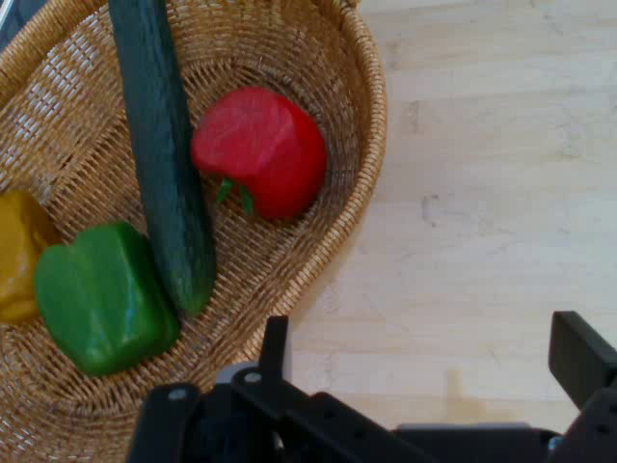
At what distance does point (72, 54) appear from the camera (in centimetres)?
41.2

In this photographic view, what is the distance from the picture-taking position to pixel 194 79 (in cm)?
43.2

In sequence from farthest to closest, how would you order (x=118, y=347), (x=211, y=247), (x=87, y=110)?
(x=87, y=110) > (x=211, y=247) > (x=118, y=347)

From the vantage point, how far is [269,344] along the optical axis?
148 mm

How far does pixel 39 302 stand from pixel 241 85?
19.9 centimetres

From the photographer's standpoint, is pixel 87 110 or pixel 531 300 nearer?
pixel 531 300

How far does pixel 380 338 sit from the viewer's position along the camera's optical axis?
363 mm

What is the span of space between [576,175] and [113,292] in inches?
11.41

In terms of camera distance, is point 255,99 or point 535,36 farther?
point 535,36

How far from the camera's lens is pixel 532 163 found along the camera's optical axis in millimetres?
375

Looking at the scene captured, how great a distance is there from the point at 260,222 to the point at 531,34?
0.735ft

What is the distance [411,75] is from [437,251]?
0.416ft

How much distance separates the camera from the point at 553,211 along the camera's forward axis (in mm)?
364

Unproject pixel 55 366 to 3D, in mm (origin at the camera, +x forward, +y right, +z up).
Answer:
(400, -172, -92)

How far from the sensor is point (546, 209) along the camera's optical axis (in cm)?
36.5

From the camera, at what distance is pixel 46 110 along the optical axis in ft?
1.37

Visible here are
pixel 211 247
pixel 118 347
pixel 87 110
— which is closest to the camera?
pixel 118 347

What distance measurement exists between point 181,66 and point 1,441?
0.929 ft

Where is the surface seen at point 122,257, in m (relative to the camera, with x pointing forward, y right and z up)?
(0.342, -0.109, -0.015)

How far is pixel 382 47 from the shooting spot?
0.42m

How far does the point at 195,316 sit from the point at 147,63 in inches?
6.38

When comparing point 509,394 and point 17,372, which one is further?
point 17,372

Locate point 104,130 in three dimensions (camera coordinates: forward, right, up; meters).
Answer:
(0.430, -0.150, 0.074)
